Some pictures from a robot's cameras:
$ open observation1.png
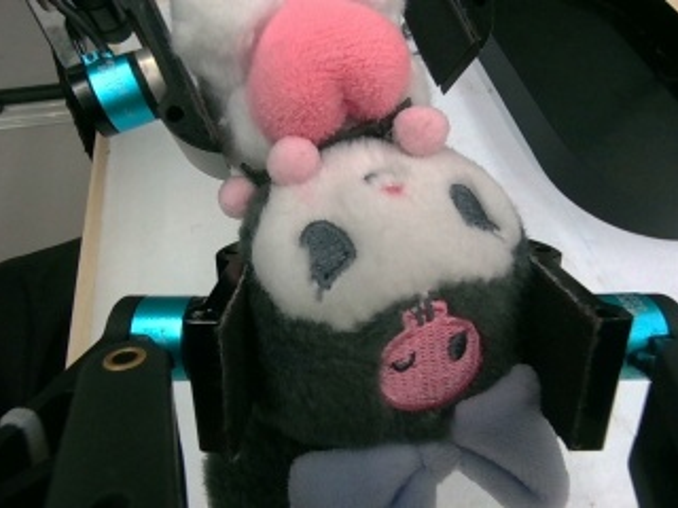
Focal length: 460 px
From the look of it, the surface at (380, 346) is 64 millimetres from the camera.
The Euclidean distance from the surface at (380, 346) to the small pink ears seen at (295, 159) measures 29 millimetres.
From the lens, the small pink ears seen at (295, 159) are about 65 millimetres away.
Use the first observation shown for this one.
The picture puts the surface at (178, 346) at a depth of 67 millimetres.
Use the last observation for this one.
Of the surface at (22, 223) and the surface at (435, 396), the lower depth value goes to the surface at (435, 396).
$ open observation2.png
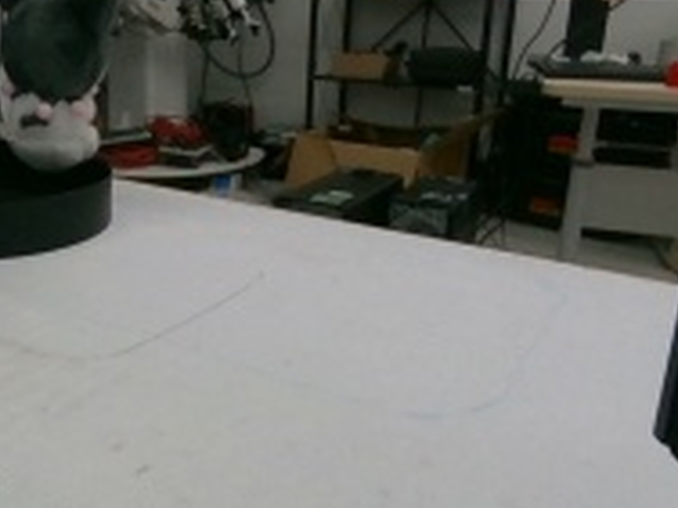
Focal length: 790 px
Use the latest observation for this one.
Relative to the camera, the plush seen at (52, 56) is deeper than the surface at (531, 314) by 56 millimetres.
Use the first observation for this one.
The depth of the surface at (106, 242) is 291 millimetres.
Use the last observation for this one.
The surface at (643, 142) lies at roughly 2638 millimetres from the camera.
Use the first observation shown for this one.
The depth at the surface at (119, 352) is 64 millimetres.
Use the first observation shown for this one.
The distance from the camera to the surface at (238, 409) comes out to 70 millimetres.
